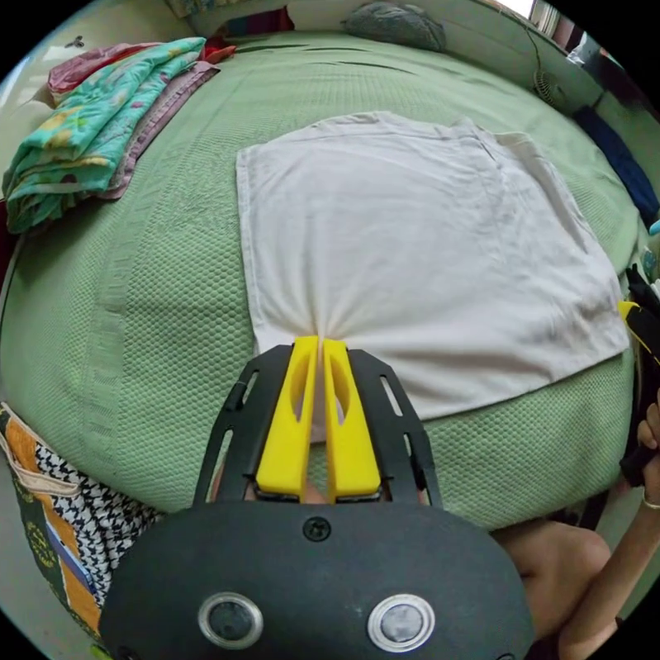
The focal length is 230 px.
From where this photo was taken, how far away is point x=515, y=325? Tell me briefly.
Roughly 0.206m.

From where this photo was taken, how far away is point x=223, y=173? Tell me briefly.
Roughly 0.264m.

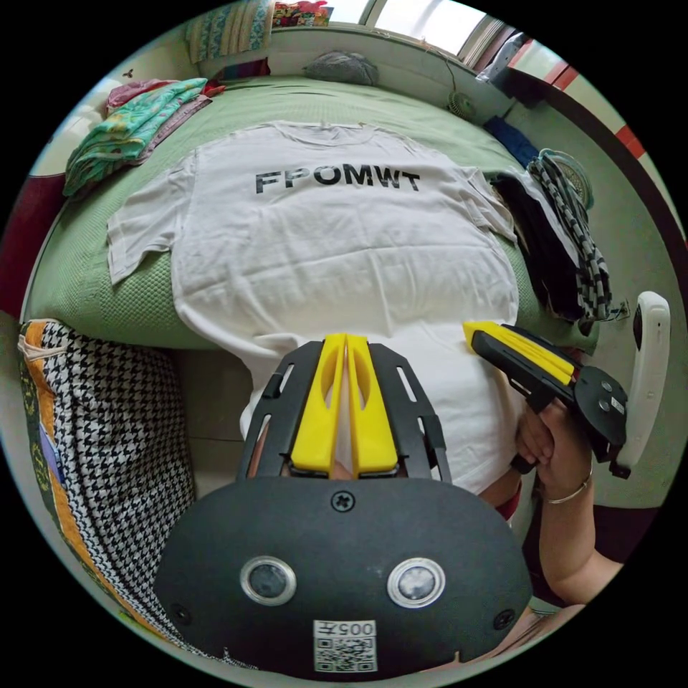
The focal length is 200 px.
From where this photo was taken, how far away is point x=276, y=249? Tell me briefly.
Roughly 0.248m.

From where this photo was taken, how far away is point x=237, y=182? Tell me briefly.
Roughly 0.238m.

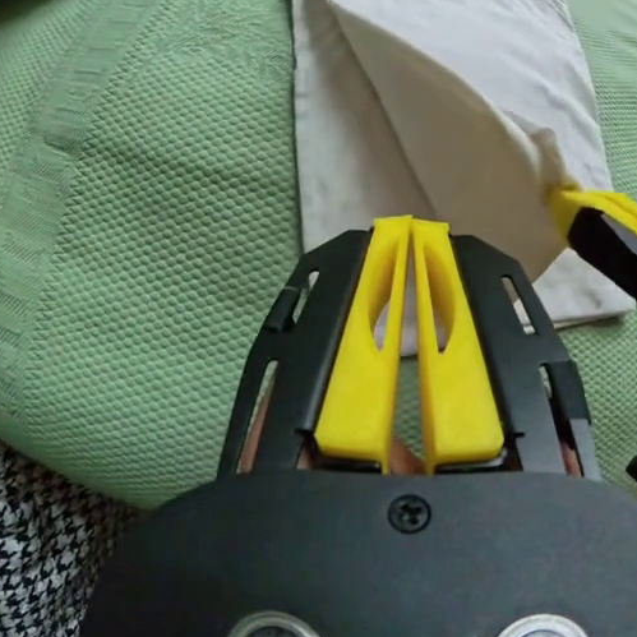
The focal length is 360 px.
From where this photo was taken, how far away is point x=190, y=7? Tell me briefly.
Roughly 0.255m.

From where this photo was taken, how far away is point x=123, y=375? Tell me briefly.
Roughly 0.254m.

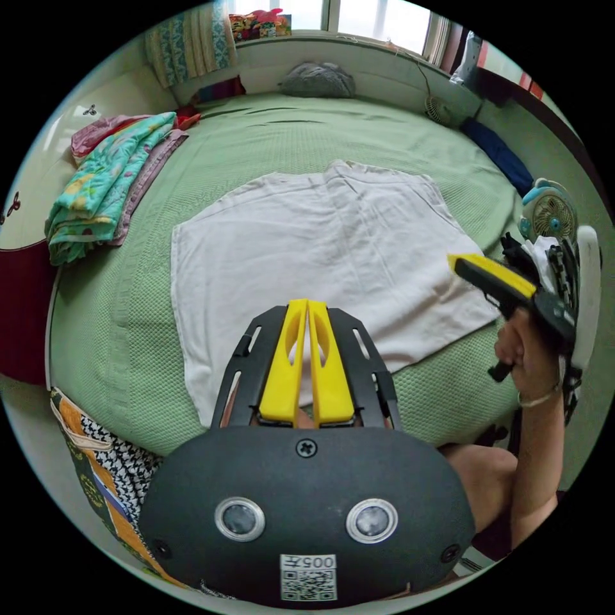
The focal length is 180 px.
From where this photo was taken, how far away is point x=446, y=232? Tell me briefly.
Roughly 0.302m.

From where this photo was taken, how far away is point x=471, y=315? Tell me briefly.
Roughly 0.260m.

